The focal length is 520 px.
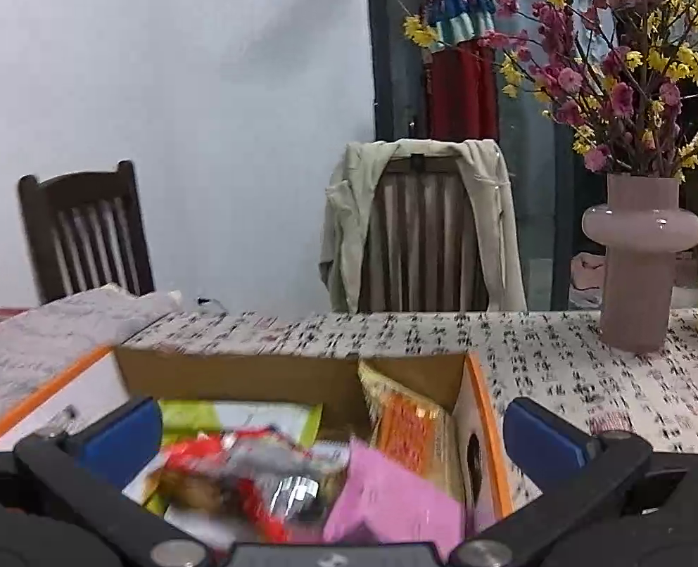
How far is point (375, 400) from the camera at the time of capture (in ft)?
1.211

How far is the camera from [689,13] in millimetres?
363

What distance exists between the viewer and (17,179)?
0.882 m

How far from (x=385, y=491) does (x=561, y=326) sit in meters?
0.476

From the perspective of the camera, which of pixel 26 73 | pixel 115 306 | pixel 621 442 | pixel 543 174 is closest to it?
pixel 621 442

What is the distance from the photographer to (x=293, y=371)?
0.431m

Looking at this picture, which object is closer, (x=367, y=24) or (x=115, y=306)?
(x=115, y=306)

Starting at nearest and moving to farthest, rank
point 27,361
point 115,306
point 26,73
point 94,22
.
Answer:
point 27,361, point 115,306, point 26,73, point 94,22

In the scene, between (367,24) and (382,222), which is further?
(367,24)

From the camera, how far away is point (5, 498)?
0.072 m

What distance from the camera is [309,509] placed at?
25.9cm

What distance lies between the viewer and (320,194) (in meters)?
2.008

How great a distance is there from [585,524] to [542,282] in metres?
2.305

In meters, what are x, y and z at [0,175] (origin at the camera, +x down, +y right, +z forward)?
(-0.207, -0.670, 0.830)

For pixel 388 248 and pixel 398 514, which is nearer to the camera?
pixel 398 514

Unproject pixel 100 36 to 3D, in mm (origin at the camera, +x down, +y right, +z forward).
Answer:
(-630, -628, 1117)

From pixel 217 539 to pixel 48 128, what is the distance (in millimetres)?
1029

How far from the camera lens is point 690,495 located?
6.3 cm

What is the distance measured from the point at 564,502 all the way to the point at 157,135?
157.5cm

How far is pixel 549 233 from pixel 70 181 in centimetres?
190.4

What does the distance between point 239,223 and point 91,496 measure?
1.967 m

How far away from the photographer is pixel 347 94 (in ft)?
6.392

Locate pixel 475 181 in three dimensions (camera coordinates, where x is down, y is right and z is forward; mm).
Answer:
(-274, 341, 1364)
